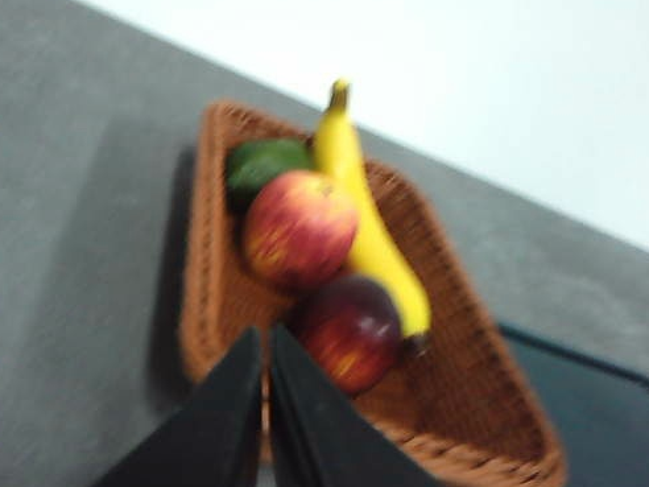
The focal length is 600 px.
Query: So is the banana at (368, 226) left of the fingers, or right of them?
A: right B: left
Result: A
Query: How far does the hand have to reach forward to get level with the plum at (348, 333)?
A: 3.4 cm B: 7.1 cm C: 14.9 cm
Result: C
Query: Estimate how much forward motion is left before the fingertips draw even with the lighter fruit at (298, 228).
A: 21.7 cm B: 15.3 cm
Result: A
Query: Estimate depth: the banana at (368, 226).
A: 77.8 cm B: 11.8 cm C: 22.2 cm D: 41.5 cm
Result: D
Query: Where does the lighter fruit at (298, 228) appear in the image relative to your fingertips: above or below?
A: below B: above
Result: B
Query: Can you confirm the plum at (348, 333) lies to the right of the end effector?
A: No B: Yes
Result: B
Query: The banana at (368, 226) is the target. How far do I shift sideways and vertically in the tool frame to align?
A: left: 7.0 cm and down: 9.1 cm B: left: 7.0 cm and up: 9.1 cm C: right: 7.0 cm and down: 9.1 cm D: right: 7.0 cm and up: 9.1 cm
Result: C
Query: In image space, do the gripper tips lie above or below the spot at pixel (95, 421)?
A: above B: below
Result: A
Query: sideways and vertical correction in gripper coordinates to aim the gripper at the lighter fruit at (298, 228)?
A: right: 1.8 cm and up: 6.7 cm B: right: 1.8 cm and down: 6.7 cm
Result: B
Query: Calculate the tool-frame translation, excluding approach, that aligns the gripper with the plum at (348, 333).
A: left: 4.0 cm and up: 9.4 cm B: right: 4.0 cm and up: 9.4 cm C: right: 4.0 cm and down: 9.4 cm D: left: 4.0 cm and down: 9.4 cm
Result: C
